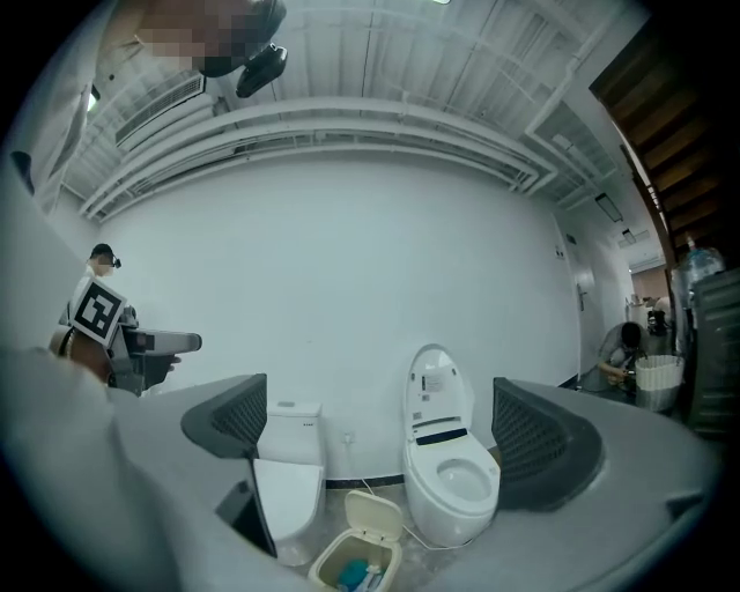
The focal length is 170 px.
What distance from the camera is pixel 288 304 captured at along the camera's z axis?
3.249 feet

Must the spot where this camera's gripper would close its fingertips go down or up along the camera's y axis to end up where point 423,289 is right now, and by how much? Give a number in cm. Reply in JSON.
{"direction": "up", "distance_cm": 8.3}

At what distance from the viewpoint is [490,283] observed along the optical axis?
1.19 metres

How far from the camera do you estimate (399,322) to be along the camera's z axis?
1.05 m

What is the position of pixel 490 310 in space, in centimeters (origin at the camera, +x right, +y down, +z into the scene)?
(88.5, 12.0, 114.7)

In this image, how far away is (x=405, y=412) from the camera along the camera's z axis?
82.8cm

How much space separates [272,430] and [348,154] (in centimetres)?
201.9

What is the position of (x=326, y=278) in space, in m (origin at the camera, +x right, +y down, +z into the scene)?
(-0.277, -0.100, 1.052)

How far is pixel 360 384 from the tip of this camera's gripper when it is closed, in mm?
967

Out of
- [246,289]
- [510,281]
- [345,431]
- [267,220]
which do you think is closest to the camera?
[345,431]

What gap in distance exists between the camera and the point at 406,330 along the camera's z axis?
1.05 meters

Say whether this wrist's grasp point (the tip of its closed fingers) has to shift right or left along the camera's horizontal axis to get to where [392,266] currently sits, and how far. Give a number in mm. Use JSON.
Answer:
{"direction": "right", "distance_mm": 143}

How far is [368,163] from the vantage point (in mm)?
1289

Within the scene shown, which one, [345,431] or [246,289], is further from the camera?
[246,289]

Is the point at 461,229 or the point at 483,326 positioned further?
the point at 461,229

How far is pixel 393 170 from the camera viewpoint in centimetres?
130.3

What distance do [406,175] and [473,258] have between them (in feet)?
2.93

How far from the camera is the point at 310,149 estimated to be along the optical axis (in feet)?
3.60

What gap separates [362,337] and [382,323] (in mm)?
144

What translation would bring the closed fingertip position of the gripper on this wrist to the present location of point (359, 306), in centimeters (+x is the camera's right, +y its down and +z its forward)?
(-6.9, 2.4, 93.4)

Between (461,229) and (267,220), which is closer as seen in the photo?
(267,220)

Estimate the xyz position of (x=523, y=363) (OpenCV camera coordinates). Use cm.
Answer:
(122.8, 56.3, 109.5)

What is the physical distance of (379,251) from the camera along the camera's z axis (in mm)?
1129

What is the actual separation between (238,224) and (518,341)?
2.32 m

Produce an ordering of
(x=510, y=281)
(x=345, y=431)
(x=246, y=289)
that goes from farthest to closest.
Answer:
(x=510, y=281)
(x=246, y=289)
(x=345, y=431)

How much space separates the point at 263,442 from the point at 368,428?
588 mm

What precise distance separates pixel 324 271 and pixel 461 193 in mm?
1384
